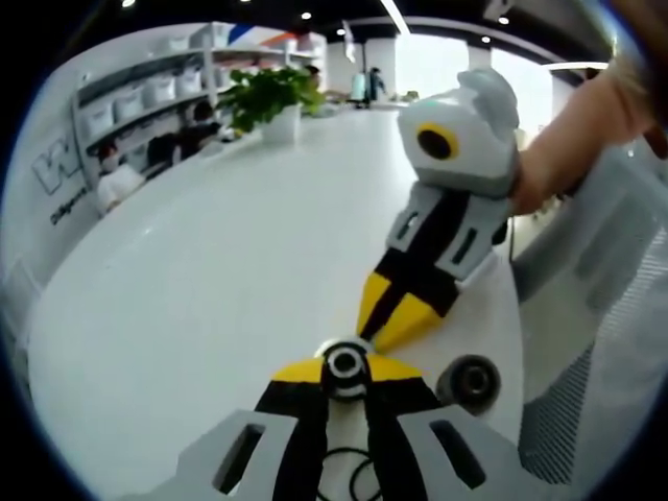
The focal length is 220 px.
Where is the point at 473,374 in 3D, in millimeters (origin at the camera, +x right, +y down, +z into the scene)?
(79, 71, 102)

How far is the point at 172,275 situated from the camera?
21.5 centimetres

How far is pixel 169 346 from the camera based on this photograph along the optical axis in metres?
0.144

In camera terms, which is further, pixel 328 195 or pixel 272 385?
pixel 328 195

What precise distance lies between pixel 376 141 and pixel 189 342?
647 millimetres

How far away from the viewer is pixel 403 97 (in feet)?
10.033

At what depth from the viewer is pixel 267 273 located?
0.680 ft

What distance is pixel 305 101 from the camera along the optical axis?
57.8cm

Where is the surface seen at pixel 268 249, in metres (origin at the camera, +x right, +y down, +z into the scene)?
(-0.079, -0.007, 0.236)

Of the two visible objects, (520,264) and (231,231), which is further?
(231,231)

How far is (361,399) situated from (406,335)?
0.049 m

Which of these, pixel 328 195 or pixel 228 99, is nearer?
pixel 328 195

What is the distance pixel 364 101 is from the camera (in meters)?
1.600

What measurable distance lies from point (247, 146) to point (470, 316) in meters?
0.875

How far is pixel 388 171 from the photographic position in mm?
386

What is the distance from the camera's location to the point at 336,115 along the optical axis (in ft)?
4.026

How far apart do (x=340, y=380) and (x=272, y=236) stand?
0.189 m

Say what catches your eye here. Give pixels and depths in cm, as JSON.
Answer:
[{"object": "small metal wheel", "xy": [344, 360], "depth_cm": 12.2}]
